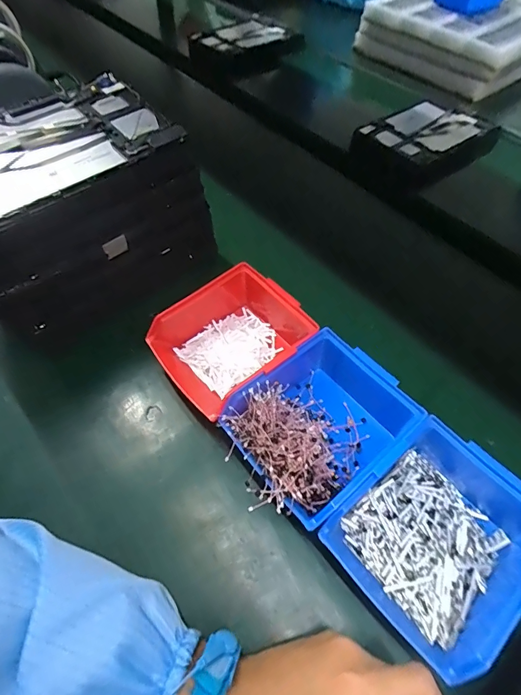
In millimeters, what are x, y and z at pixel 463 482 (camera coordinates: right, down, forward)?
(183, 122, 350)

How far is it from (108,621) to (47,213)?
0.296 meters

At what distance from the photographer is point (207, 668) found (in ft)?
0.797

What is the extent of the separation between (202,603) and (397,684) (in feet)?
0.492

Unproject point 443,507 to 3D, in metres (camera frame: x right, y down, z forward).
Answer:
(0.159, 0.139, 0.337)

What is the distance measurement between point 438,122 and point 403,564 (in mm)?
716

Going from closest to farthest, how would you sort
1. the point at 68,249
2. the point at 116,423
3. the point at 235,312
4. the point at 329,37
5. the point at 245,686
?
the point at 245,686 < the point at 68,249 < the point at 116,423 < the point at 235,312 < the point at 329,37

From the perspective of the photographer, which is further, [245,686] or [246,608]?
[246,608]

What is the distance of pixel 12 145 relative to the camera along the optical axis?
353 millimetres

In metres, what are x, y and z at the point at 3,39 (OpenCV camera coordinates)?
(-0.383, -0.458, 0.577)

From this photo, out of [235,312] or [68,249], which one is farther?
[235,312]

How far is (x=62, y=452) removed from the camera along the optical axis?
383 millimetres

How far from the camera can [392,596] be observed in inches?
11.48

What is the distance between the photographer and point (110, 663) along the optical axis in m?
0.223

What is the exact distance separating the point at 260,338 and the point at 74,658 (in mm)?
299

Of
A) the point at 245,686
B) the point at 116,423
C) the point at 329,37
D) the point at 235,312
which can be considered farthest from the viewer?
the point at 329,37

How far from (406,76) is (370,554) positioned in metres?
0.954

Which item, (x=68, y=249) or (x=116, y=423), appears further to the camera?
(x=116, y=423)

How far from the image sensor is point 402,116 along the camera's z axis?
27.46 inches

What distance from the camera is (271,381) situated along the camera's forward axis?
35.5cm

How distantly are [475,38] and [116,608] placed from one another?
40.22 inches

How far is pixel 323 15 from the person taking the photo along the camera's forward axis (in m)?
1.097

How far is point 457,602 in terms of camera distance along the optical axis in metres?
0.289
